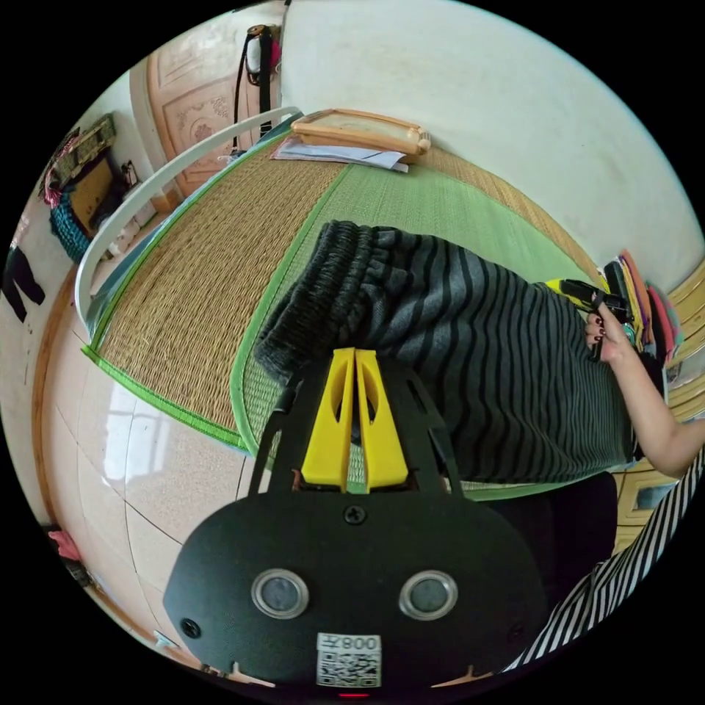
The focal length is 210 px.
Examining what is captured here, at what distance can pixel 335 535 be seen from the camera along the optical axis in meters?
0.04

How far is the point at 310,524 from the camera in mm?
44

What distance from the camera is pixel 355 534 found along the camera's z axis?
43 mm

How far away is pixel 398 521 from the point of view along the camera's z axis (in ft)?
0.15
